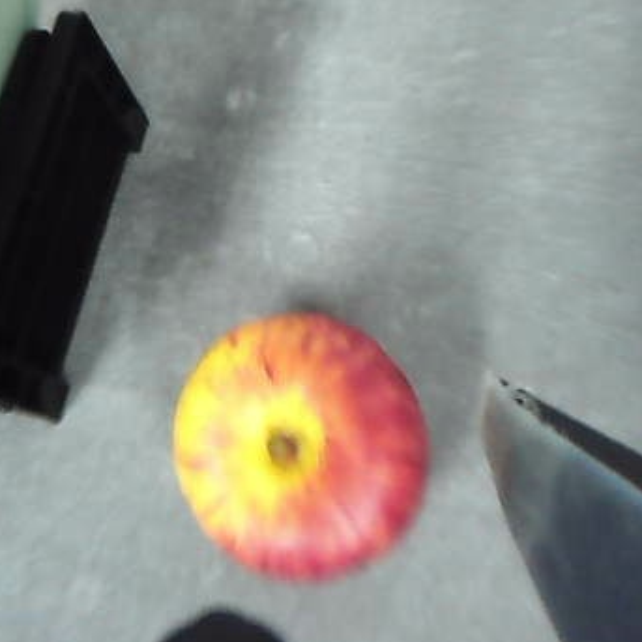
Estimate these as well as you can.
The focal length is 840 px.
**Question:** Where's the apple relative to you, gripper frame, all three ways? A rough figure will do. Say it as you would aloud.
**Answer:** Two centimetres right, six centimetres down, seven centimetres forward

